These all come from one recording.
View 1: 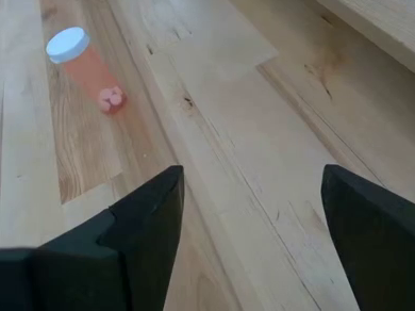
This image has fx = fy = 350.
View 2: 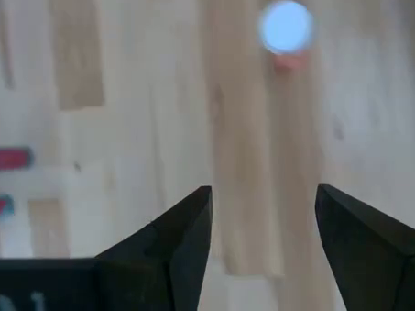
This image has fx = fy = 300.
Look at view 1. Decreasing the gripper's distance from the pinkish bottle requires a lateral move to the left.
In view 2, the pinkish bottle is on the right.
